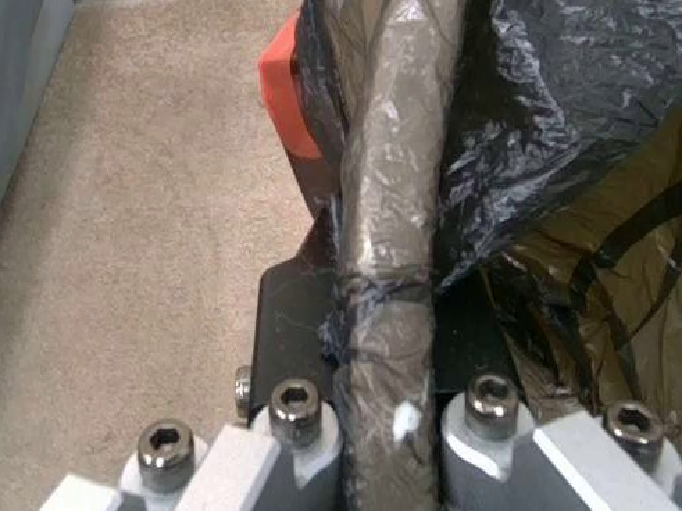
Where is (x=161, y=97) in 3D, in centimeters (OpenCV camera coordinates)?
(-23.7, -15.7, 87.6)

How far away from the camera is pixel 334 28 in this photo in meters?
0.135

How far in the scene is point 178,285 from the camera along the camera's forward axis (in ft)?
2.345

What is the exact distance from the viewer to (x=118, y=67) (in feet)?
3.014

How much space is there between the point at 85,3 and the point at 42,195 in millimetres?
314

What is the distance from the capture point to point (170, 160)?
0.814m

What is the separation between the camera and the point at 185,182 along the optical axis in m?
0.793

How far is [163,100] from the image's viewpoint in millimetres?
872

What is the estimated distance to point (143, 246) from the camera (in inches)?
29.34

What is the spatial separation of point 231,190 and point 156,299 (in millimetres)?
134

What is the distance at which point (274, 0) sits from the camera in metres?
0.974

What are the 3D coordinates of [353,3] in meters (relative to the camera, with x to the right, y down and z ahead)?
(0.002, -0.036, 0.127)

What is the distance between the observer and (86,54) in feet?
3.073

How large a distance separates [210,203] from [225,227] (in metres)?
0.035

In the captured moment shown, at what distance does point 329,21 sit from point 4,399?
2.076 feet

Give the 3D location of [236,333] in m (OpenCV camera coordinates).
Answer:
(-0.105, 0.058, 0.679)

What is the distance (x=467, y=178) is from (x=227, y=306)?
1.953 ft
